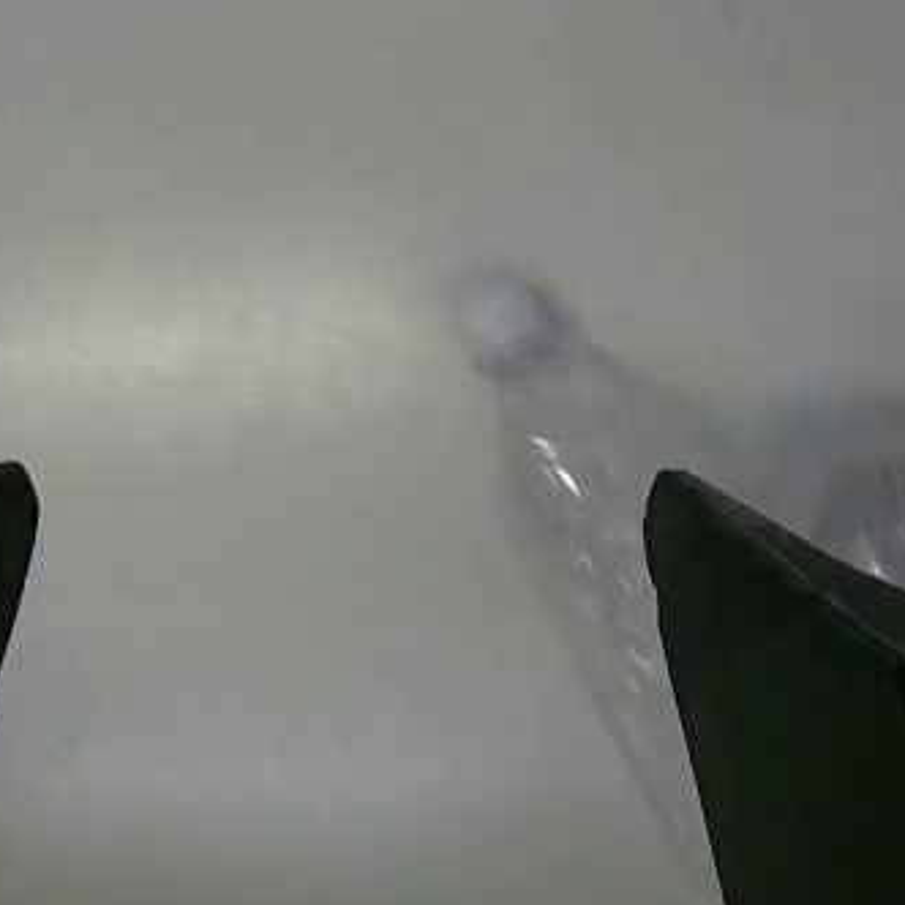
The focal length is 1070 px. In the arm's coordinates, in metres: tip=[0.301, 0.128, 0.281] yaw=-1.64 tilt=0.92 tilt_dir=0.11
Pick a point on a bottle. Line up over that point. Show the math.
Bottle: pixel (590, 432)
Where the gripper would land: (523, 425)
Offset right in the image ≈ 0.025 m
Offset up in the image ≈ -0.002 m
Image right, in the arm's axes = (cos(yaw), sin(yaw)) = (cos(-1.64), sin(-1.64)) = (-0.069, -0.998)
Image up, in the arm's axes = (-sin(yaw), cos(yaw)) = (0.998, -0.069)
Move = offset right × image right + offset up × image up = 0.025 × (-0.069, -0.998) + (-0.002) × (0.998, -0.069) = (-0.004, -0.025) m
Goal = tip + move = (0.301, 0.128) + (-0.004, -0.025) = (0.297, 0.103) m
Distance to move = √((-0.004)² + (-0.025)²) = 0.025 m
Lined up before moving (within 0.02 m)? 0.025 ≥ 0.02, so no
